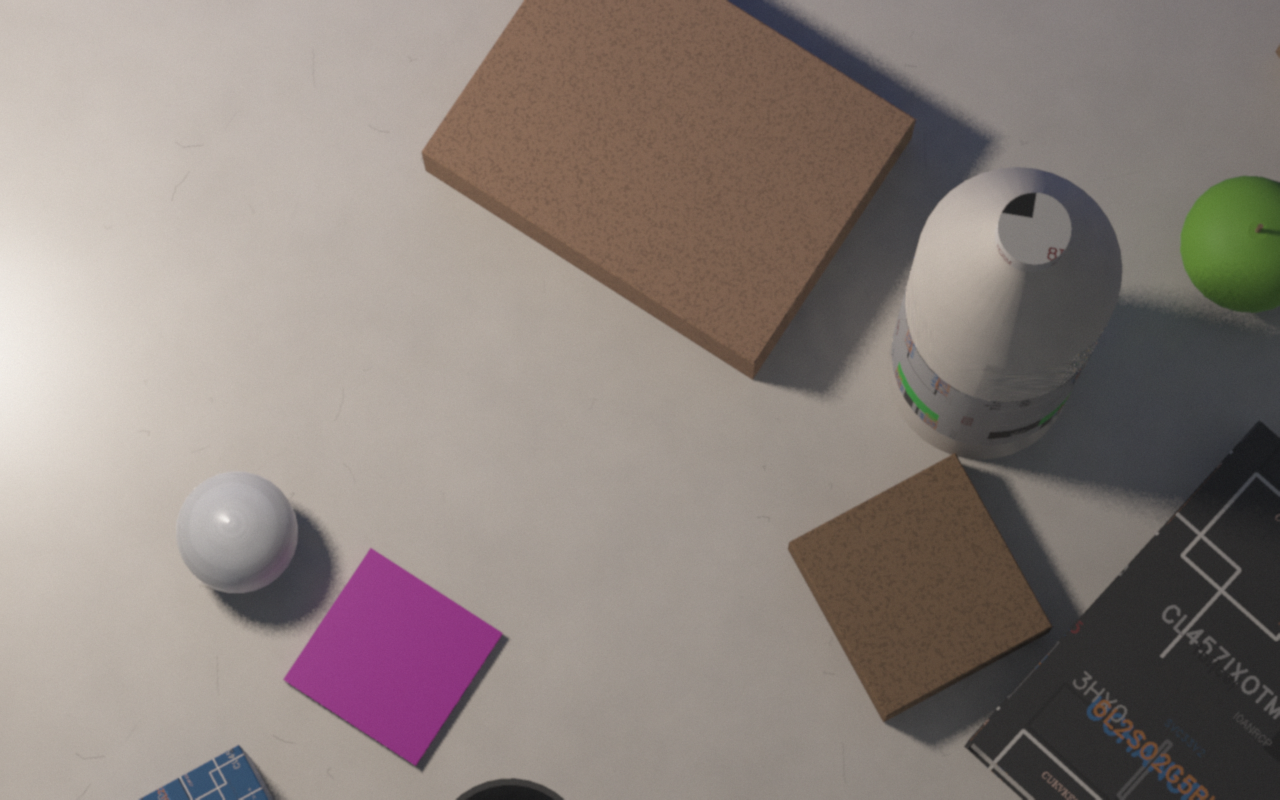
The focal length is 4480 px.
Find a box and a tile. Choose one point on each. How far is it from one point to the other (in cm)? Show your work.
Box: pixel (919, 587), depth ≈ 208.8 cm
Tile: pixel (393, 656), depth ≈ 210.3 cm
Offset across the image ≈ 24.8 cm
Depth offset = 210.3 - 208.8 = 1.5 cm
Total distance = √(offset across the image² + depth offset²) = √(24.8² + 1.5²) = 24.8 cm
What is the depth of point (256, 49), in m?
2.16
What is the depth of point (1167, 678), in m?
2.07
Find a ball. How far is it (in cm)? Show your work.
Location: (236, 532)
Edge pixels: (176, 532), (297, 532)
Apparent size = 297 - 176 = 121 px
Actual size ≈ 5.6 cm
Depth = focal length × actual size / apparent size = 4480 × 5.6 / 121 = 207.3 cm
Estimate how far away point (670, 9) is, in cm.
212.1
